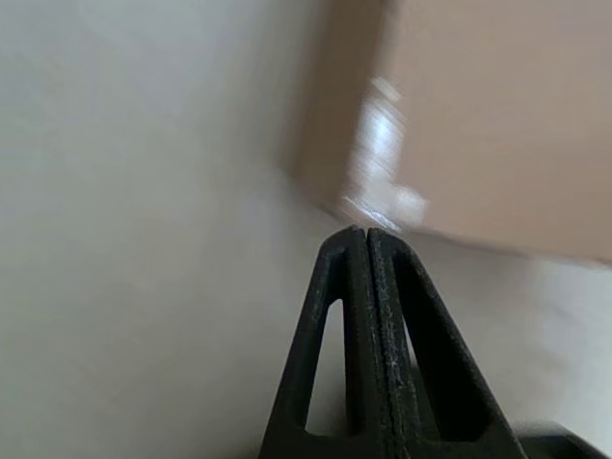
1. Point 303,80 and point 51,177: distance?
(1) 409 millimetres
(2) 238 millimetres
(2)
2. Between point 598,138 and point 249,223, what's the distance?
(1) 309 millimetres
(2) 204 millimetres
(1)
3. Let me check the distance from point 177,458 to point 174,377.
(1) 145 millimetres
(2) 353 millimetres
(3) 227 millimetres
(4) 93 millimetres
(4)
4. Taking point 598,138 as the closer one, how much farther is point 258,289?
(1) 139 millimetres
(2) 41 millimetres
(3) 76 millimetres
(1)
5. Taking 300 millimetres as the threshold, is point 174,377 beyond it from the camera?
(1) No
(2) Yes
(2)
6. How far does the camera sit from point 303,80?
(1) 581 millimetres
(2) 405 millimetres
(3) 282 millimetres
(4) 196 millimetres
(1)
7. For this image, determine the depth of point 51,177.
(1) 907 millimetres
(2) 544 millimetres
(2)
